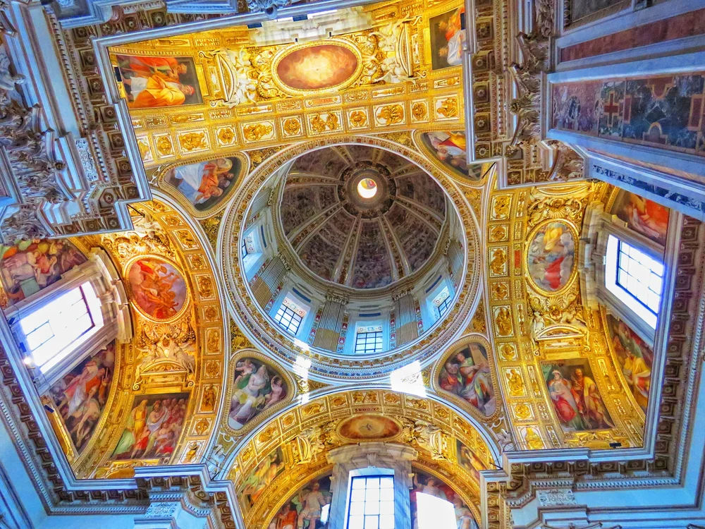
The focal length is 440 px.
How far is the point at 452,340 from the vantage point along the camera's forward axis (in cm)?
1514

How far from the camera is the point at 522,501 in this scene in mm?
11414

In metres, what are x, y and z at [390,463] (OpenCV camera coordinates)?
(1.39, 7.20, 15.98)

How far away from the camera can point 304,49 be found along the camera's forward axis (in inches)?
447

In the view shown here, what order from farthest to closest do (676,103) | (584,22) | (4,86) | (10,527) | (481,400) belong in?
(481,400)
(10,527)
(4,86)
(584,22)
(676,103)

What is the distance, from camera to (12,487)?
1087cm

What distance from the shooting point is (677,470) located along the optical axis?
34.5 feet

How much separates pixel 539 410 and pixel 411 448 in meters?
5.16

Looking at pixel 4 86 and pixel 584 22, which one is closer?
pixel 584 22

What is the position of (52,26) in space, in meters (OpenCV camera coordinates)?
(-5.59, -4.43, 8.20)

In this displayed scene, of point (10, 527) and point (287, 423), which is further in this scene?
point (287, 423)

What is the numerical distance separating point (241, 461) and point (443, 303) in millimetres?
9470

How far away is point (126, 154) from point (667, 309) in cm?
1260

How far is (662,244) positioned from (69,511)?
658 inches

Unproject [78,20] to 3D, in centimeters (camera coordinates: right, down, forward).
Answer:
(-484, -431, 779)

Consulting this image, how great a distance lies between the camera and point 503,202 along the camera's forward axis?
44.5 ft

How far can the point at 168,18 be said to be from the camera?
8289 mm

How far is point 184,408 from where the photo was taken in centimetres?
1480

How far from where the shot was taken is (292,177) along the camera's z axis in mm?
22125

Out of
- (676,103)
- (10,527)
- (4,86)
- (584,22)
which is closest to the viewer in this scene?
(676,103)

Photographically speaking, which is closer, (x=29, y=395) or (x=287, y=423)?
(x=29, y=395)

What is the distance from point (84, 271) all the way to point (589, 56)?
49.1 ft

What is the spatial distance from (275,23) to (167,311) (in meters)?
10.3
